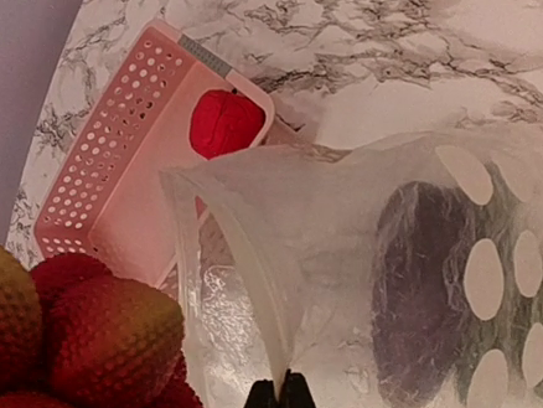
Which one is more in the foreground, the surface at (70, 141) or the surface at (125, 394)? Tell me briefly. Closer: the surface at (125, 394)
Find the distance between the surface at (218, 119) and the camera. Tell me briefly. 35.8cm or so.
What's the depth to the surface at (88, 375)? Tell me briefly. Around 7.0cm.
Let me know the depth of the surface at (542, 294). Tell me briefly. About 15.7cm from the camera.
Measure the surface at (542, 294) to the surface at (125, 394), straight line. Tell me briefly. Roughly 16.6cm.
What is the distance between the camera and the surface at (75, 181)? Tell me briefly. 46.0cm from the camera.
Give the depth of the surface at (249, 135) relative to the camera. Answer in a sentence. I'd estimate 36.7cm.
